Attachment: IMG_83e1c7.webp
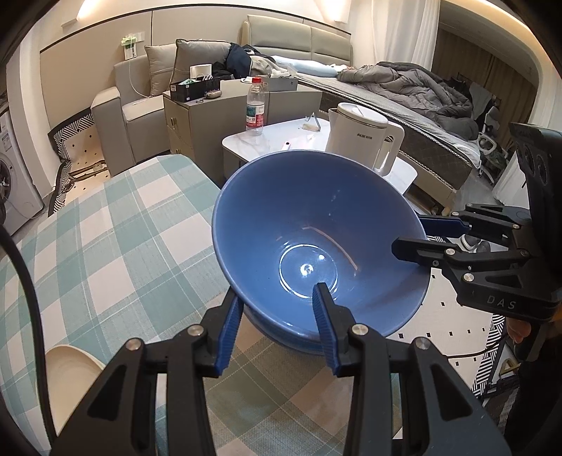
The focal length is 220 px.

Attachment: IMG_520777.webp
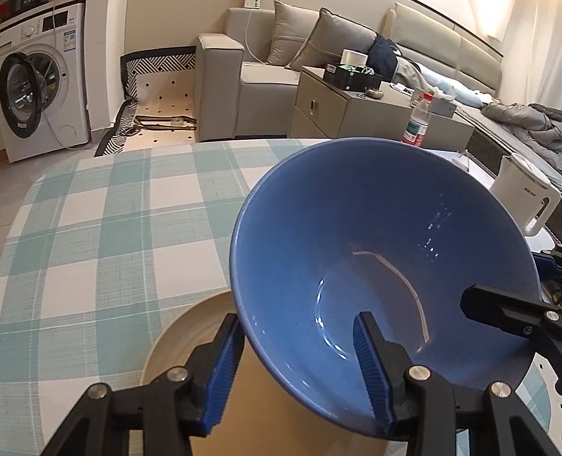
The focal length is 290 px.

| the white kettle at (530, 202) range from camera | 48.2 cm. |
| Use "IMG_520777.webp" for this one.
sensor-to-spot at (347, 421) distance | 7.3 cm. |
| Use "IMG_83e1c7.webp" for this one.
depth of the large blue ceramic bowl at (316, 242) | 21.4 cm. |
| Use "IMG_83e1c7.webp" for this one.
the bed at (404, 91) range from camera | 139.4 cm. |
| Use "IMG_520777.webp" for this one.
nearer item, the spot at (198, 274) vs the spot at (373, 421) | The spot at (373, 421). |
